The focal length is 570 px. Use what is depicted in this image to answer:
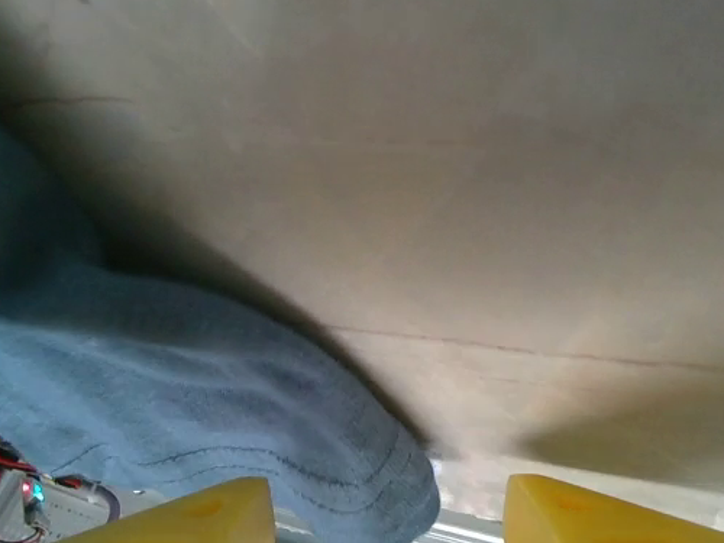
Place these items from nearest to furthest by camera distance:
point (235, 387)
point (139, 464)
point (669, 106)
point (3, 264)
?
point (669, 106), point (3, 264), point (235, 387), point (139, 464)

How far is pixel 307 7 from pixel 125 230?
44 mm

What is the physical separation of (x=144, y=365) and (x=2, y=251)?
0.072 feet

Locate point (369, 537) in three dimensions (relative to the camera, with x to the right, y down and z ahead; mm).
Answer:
(1, 43, 91)

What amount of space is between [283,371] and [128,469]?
0.253 feet

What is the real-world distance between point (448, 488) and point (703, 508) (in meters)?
0.054

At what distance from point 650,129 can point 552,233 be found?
0.49 inches

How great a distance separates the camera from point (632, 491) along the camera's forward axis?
0.298ft

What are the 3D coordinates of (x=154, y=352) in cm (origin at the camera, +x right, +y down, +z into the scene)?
(-2.5, 1.0, 6.9)

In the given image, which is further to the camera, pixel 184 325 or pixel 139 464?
pixel 139 464

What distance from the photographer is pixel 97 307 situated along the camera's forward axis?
0.063 m

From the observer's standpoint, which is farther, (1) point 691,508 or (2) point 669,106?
(1) point 691,508

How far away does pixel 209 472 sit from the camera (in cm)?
11.6

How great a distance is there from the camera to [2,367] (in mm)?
99

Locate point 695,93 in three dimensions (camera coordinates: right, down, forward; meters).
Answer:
(0.019, -0.010, 0.032)

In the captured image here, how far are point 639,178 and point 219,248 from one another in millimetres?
45

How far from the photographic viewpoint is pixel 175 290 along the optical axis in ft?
0.216

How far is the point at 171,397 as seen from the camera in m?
0.091

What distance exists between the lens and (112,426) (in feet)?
0.344

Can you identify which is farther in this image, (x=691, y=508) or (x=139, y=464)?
(x=139, y=464)

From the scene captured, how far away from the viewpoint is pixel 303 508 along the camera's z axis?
0.097 meters

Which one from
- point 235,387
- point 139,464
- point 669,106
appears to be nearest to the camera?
point 669,106

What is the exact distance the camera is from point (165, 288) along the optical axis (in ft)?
0.215
